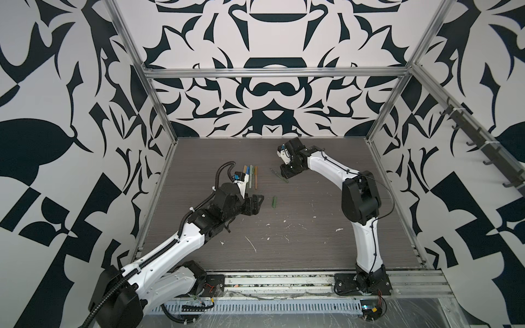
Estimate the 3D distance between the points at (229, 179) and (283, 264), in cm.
40.7
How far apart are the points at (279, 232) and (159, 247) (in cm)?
52.4
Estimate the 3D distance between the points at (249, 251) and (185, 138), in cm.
79.4
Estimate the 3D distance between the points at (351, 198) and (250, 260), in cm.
48.2
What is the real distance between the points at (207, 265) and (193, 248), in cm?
34.3
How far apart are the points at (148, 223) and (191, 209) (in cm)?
46.7
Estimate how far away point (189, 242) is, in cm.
50.5
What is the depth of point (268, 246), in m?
0.85
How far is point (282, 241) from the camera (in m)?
0.86
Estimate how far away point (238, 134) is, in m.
1.27
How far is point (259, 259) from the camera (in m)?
0.81
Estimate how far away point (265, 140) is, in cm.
124.8
